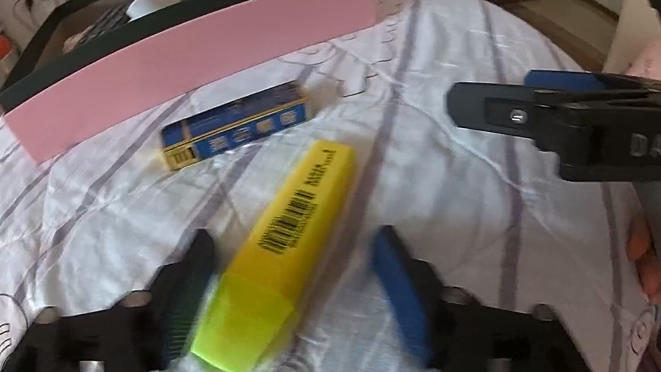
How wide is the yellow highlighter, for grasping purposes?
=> 25 millimetres.
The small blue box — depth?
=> 155 millimetres.
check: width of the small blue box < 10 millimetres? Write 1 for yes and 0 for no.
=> 0
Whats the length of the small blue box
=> 76 millimetres.
